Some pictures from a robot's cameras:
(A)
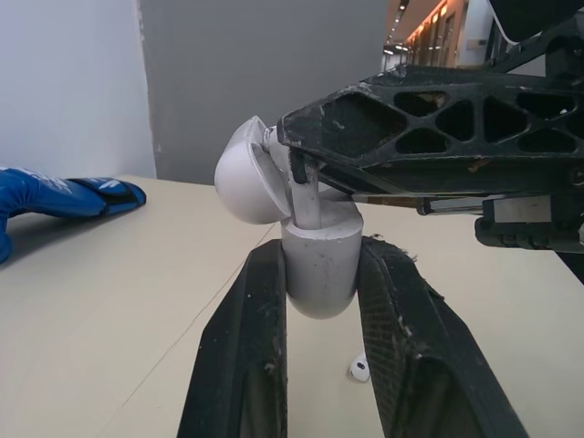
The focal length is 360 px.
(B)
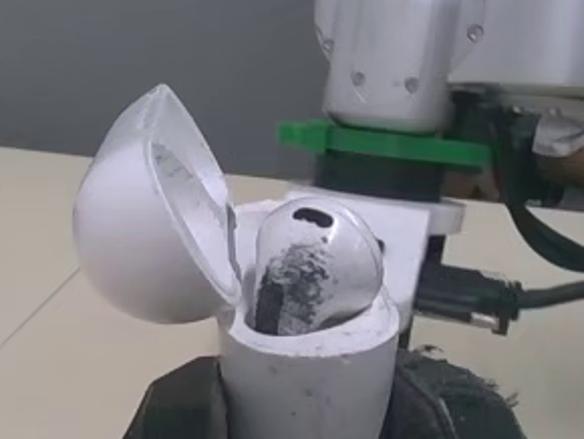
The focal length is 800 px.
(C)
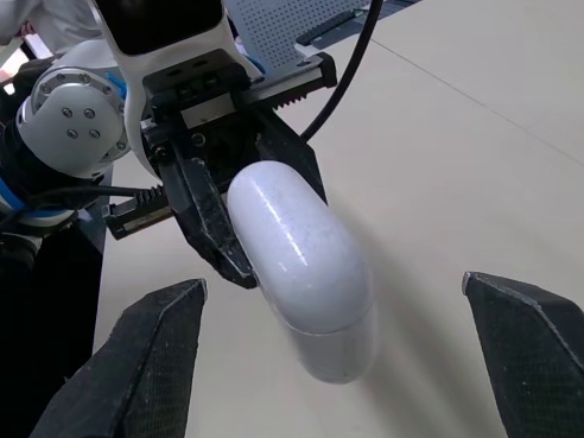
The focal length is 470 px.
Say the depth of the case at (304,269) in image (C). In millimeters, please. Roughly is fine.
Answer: 88 millimetres
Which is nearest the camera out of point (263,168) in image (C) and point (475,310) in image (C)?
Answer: point (475,310) in image (C)
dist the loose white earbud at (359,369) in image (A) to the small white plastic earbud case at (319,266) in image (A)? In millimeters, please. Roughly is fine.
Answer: 190 millimetres
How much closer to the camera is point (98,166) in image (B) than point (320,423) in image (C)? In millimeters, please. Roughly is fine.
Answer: 158 millimetres
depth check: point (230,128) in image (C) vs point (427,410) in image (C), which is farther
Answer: point (427,410) in image (C)
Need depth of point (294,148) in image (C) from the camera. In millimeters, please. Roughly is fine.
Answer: 168 millimetres
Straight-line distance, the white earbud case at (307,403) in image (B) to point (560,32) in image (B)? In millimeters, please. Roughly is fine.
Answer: 180 millimetres
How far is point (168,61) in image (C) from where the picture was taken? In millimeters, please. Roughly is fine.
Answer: 172 millimetres
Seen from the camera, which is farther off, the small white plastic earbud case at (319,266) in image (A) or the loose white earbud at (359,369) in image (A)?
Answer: the loose white earbud
